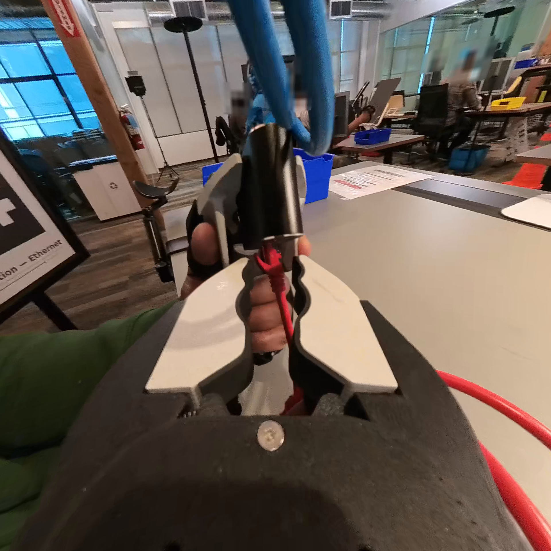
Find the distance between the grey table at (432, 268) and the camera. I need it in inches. about 13.0 in
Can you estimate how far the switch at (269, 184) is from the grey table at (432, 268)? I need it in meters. about 0.319 m
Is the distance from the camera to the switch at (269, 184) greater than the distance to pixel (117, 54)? no
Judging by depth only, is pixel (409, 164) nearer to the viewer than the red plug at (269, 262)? no
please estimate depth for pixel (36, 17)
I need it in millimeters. about 3496 mm
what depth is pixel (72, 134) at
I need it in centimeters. about 430.8 cm
